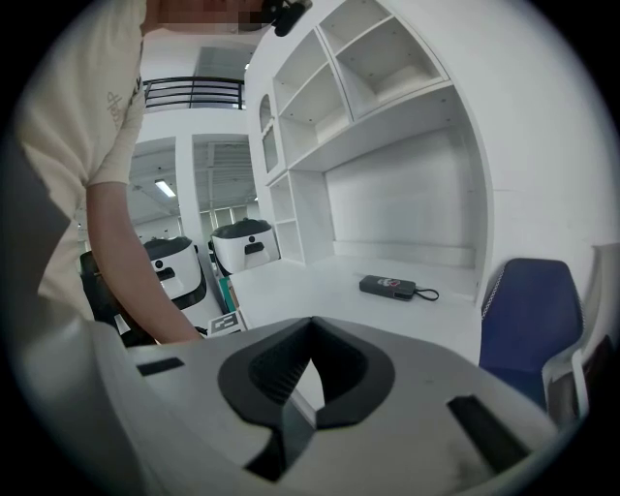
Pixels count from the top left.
Q1. Guess how far the black case seen at x=389, y=288 is from the lens. Answer in a sentence.
A1. The depth is 36.9 centimetres.

Q2. From the camera, how far is the surface at x=276, y=317? Answer in a sentence.
A2. It's roughly 37.7 centimetres from the lens.

Q3. Distance from the surface at x=256, y=278 to the surface at x=371, y=183? Tell me briefly.
A3. Just about 74.0 centimetres.

Q4. Range to the surface at x=382, y=312? Answer in a sentence.
A4. Its depth is about 32.3 centimetres.

Q5. Say which is nearer to the lens: the surface at x=264, y=234 or the surface at x=265, y=170. Tell me briefly.
A5. The surface at x=265, y=170.

Q6. What depth does the camera see the surface at x=371, y=183 at? Answer in a sentence.
A6. I'd estimate 62.8 centimetres.

